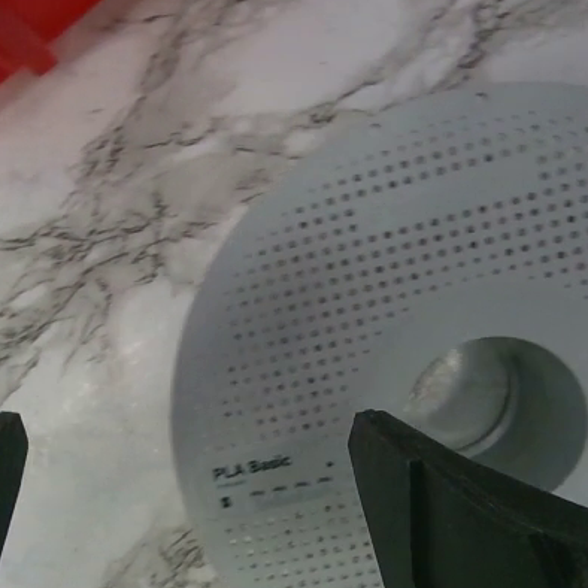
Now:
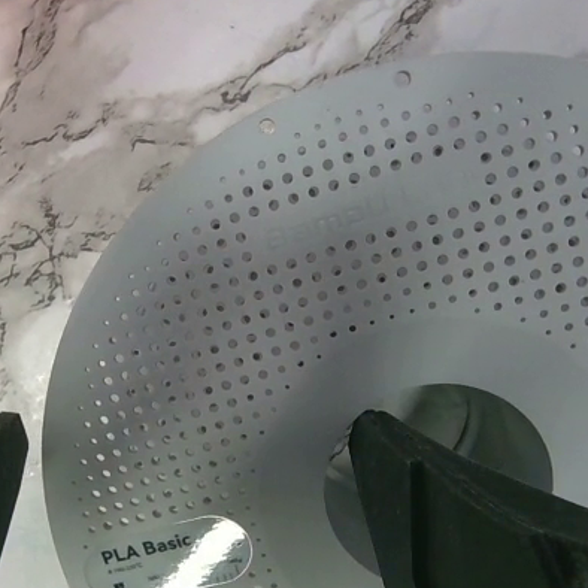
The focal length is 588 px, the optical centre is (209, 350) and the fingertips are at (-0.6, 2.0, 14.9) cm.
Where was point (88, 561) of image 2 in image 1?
[201, 477]
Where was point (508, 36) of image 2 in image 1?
[546, 81]
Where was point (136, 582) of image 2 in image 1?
[240, 497]
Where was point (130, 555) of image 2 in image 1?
[237, 473]
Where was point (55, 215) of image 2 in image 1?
[164, 206]
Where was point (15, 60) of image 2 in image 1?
[143, 79]
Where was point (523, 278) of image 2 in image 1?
[568, 253]
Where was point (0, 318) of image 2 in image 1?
[107, 290]
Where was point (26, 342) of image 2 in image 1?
[127, 312]
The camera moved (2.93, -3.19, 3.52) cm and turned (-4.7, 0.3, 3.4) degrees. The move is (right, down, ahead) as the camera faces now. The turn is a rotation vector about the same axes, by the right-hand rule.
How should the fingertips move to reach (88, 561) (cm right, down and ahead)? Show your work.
Same point in image 1: (201, 477)
Lens distortion: small
Corrected for the turn = (201, 477) rotated by (4.7, -0.3, -3.4) degrees = (204, 428)
Disparity in y = 428 - 561 = -133 px
Pixels from centre = 428 - 350 = 78 px
Depth = (focal length · move down - pixels from centre · move ahead) / disparity = (588 · (-3.19) - 78 · 3.52) / (-133) = (-1875.72 - 274.56) / (-133) = -2150.28 / (-133) = 16.2 cm
Right of the camera = (x - centre x) · depth / focal length = (88 - 209) · 16.2 / 588 = -3.3 cm
Down from the camera = (y - centre y) · depth / focal length = (561 - 350) · 16.2 / 588 = 5.8 cm
From the fingertips = (right, down, depth) - fingertips = (-3.3, 5.8, 16.2) - (-0.6, 2.0, 14.9) = (-2.7, 3.8, 1.3) cm
Is that point where the fingertips would close? no
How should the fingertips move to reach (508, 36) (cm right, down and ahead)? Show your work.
Same point in image 1: (546, 81)
Lens distortion: small
Corrected for the turn = (546, 81) rotated by (4.7, -0.3, -3.4) degrees = (538, 1)
Disparity in y = 1 - 36 = -35 px
Pixels from centre = 1 - 350 = -349 px
Depth = (focal length · move down - pixels from centre · move ahead) / disparity = (588 · (-3.19) - (-349) · 3.52) / (-35) = (-1875.72 - (-1228.48)) / (-35) = -647.24 / (-35) = 18.5 cm
Right of the camera ≈ 9.5 cm
Down from the camera ≈ -10.0 cm
From the fingertips = (right, down, depth) - fingertips = (9.5, -10.0, 18.5) - (-0.6, 2.0, 14.9) = (10.1, -12.0, 3.6) cm
Is that point where the fingertips would close? no
